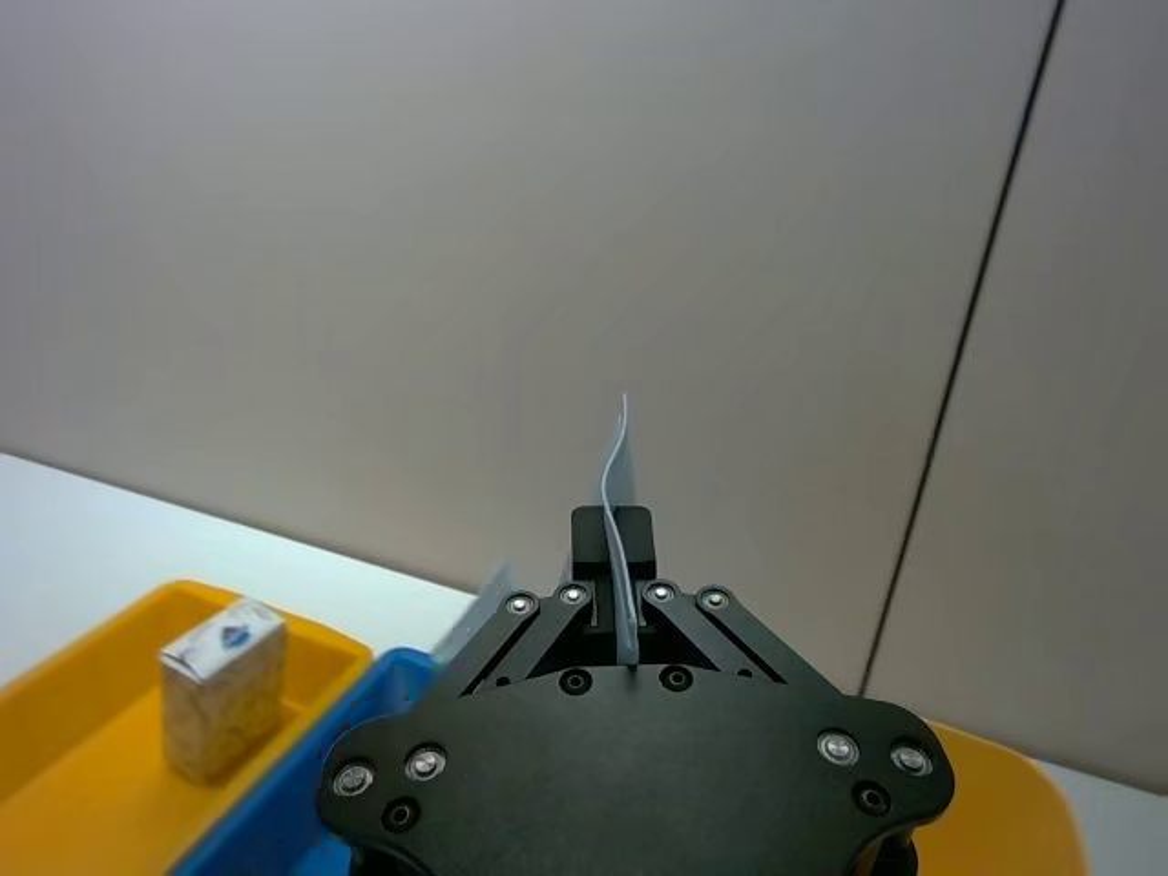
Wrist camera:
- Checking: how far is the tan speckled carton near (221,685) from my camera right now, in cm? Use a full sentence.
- Looking through the camera, the tan speckled carton near (221,685) is about 38.6 cm away.
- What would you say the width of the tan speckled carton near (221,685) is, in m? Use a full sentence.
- A gripper closing on the tan speckled carton near (221,685) needs an opening of about 0.072 m.
